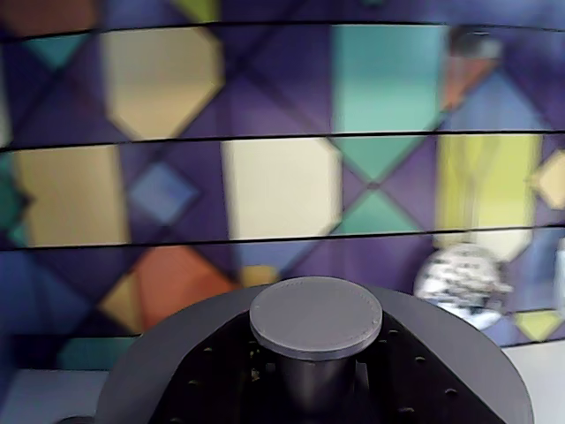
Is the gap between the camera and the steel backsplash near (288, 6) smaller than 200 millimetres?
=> I don't see any steel backsplash in this image.
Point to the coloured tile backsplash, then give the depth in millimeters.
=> (264, 176), 307 millimetres
